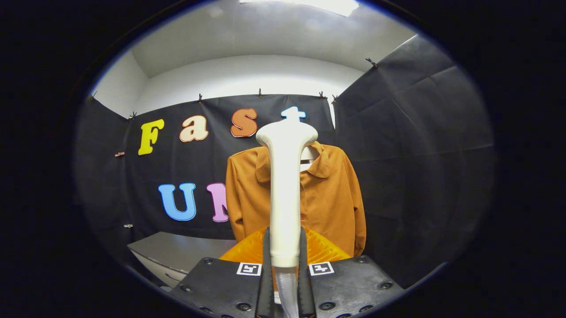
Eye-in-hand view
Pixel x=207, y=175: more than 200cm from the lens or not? no
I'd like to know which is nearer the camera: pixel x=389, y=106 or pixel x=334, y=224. pixel x=334, y=224
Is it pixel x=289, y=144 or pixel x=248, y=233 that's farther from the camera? pixel x=248, y=233
